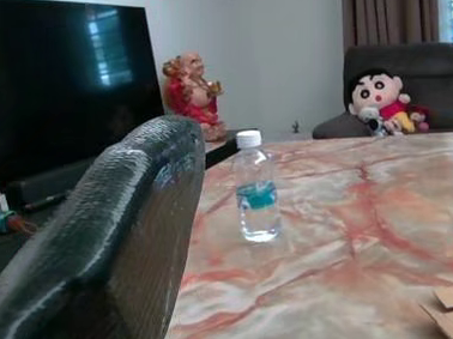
width of the bottle, in meters? Just the number. 0.046
Please tell me how long the bottle is. Use meters. Just the number. 0.139
